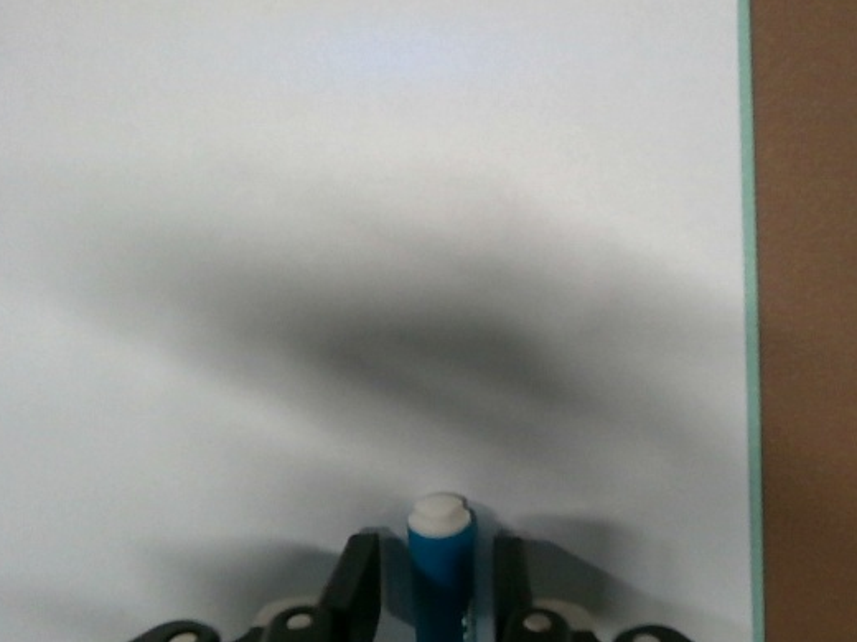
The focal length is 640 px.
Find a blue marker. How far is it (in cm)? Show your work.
Position in the image: (439, 522)
Edge pixels: (415, 616), (473, 615)
Size in pixels = √((473 - 415)² + (616 - 615)²) = 58 px
True size ≈ 1.4 cm
Distance from the camera = focal length · true size / size in pixels = 640 · 1.4 / 58 = 15.4 cm
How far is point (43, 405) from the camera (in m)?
0.158
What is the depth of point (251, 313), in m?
0.155
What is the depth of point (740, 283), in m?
0.154
